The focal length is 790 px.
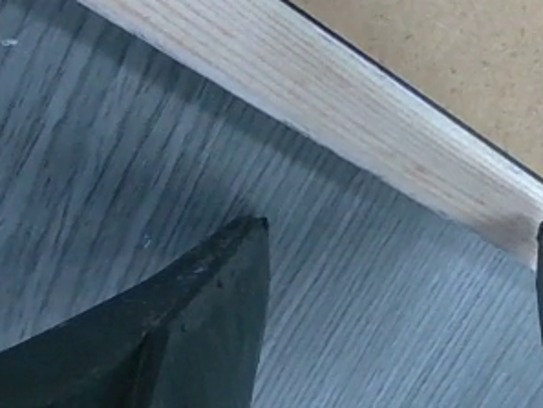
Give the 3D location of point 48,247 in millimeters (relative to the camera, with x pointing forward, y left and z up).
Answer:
(144, 37, -7)

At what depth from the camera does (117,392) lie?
7.9cm

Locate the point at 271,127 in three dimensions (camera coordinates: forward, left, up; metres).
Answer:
(0.145, -0.001, 0.014)

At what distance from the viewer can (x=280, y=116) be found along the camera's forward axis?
12.2cm

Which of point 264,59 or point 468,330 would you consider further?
point 468,330

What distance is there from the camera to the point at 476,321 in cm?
18.4

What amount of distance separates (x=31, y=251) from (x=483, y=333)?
4.05 inches

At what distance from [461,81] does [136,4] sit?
0.056 meters

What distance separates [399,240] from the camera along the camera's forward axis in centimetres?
16.6

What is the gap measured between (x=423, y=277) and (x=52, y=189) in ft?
0.259

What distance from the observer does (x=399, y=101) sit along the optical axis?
4.99 inches

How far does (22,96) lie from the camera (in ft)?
0.427

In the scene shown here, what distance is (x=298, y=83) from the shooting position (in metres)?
0.119

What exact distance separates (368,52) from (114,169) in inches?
1.89

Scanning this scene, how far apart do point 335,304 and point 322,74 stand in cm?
6.4

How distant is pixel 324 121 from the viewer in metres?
0.124

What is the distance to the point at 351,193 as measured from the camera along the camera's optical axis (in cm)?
15.7

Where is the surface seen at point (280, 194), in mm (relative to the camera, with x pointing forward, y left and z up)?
(152, -2, 2)

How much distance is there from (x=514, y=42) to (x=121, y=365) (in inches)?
3.36
